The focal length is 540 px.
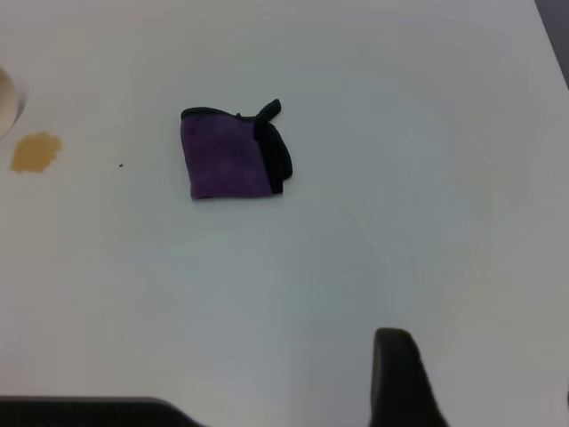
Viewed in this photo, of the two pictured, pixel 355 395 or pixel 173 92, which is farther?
pixel 173 92

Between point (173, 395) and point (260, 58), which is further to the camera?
point (260, 58)

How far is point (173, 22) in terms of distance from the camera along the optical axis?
27.54 inches

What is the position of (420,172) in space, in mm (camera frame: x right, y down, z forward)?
(150, -49, 575)

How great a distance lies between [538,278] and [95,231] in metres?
0.428

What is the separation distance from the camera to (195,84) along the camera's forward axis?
643 mm

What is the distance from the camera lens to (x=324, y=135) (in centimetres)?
60.2

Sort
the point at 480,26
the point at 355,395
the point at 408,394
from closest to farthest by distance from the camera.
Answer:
1. the point at 408,394
2. the point at 355,395
3. the point at 480,26

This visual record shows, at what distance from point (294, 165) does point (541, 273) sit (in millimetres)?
264

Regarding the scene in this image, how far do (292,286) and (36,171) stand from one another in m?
0.302

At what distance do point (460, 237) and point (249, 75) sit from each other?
310mm

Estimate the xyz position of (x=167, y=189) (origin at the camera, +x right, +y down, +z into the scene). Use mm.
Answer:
(-117, -29, 565)

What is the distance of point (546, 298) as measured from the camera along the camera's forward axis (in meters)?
0.501

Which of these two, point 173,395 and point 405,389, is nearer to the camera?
point 405,389

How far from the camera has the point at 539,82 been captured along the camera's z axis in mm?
642

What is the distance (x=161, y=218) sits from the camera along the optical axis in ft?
1.796

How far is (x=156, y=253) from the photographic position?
1.727 ft

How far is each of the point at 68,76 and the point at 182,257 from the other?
288 mm

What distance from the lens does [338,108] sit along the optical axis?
62.2cm

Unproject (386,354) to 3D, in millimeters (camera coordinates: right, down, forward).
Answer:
(22, 28, 112)

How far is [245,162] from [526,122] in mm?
319

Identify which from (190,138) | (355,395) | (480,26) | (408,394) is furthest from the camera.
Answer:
(480,26)

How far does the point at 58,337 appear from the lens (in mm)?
484
